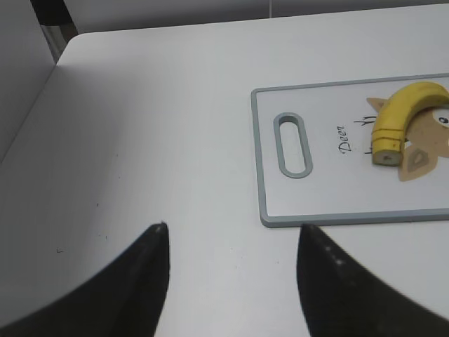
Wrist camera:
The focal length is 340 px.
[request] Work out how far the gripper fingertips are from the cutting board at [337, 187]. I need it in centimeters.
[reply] 30.1 cm
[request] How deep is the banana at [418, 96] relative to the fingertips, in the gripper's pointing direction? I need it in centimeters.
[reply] 32.9 cm
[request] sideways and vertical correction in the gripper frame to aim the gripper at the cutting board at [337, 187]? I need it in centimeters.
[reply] Right 12.3 cm, down 9.8 cm
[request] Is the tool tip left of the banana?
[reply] Yes
